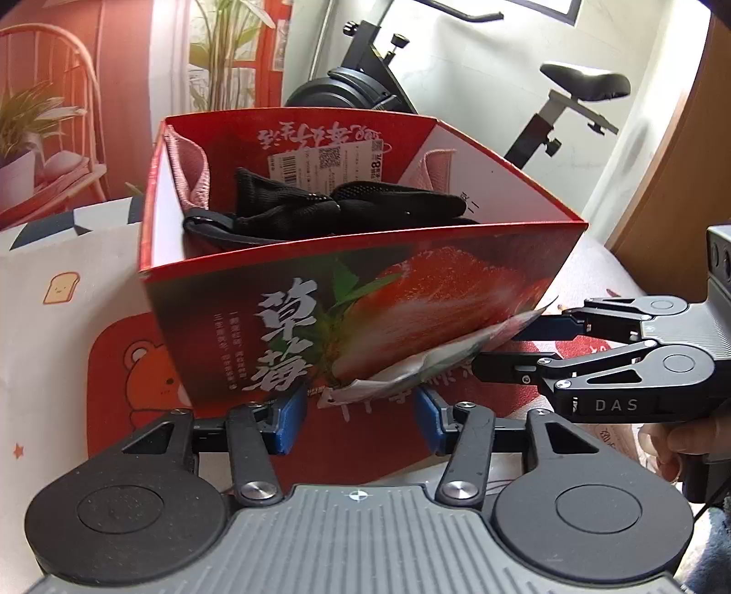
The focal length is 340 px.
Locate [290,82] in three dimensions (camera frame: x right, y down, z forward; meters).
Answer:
(-0.274, -0.903, 1.130)

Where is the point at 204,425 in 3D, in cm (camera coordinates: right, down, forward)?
(-4.6, 3.5, 9.1)

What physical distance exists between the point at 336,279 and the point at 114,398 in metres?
0.186

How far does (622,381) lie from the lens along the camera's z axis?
12.3 centimetres

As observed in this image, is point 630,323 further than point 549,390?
Yes

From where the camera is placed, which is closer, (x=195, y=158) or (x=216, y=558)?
(x=216, y=558)

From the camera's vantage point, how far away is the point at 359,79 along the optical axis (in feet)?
2.905

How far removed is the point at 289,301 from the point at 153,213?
0.271 feet

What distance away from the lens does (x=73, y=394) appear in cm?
18.2

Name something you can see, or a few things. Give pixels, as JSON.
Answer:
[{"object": "tablecloth", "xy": [55, 343]}]

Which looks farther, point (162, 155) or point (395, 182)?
point (395, 182)

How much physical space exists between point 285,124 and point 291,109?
16 millimetres

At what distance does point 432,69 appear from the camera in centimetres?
99.9

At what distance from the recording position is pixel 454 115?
3.471 feet

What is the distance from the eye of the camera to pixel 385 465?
206mm

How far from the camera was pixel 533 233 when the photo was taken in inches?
7.83

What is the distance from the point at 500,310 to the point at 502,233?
9.4cm

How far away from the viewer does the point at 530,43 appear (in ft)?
2.460
